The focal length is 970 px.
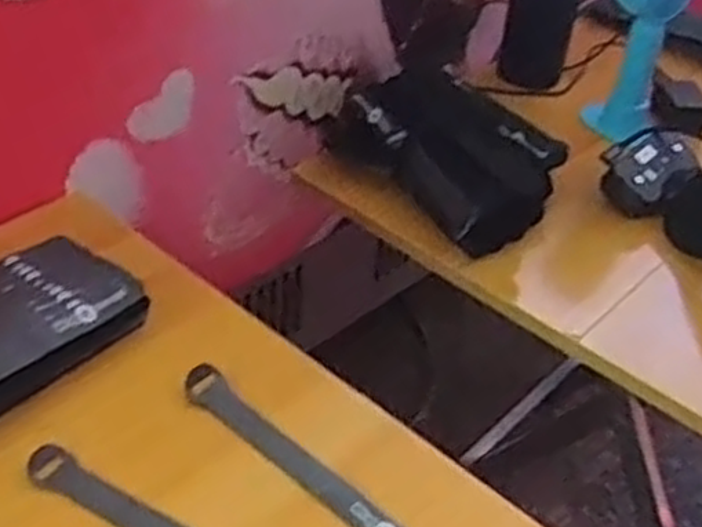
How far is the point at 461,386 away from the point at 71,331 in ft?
2.636

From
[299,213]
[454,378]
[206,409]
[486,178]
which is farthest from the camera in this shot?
[454,378]

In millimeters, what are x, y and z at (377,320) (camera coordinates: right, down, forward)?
(39, 86, 1465)

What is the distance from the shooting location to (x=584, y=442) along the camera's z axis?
1.308 metres

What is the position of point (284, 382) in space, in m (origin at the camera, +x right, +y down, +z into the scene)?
(-0.042, 0.075, 0.614)

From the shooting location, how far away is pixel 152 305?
0.641 metres

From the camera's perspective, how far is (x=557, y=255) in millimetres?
1016

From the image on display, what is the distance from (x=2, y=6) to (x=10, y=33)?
21mm

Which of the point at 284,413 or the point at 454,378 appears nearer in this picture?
the point at 284,413

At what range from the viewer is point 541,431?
1.344 metres

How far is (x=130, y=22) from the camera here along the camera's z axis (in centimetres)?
71.2

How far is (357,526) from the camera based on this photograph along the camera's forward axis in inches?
21.22

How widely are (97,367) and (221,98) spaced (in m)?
0.305

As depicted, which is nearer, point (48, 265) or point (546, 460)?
point (48, 265)

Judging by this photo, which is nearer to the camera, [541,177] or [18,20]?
[18,20]

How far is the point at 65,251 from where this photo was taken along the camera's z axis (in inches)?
25.52

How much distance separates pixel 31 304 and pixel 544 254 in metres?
0.587

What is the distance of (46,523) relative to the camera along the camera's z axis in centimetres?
52.3

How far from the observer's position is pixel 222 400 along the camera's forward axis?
602 mm

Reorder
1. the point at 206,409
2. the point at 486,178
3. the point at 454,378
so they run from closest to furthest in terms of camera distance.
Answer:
1. the point at 206,409
2. the point at 486,178
3. the point at 454,378

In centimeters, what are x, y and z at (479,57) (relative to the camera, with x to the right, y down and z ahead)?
(13.8, -22.1, 103.5)

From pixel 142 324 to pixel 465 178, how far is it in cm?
29.9

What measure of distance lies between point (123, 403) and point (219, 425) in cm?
5.9
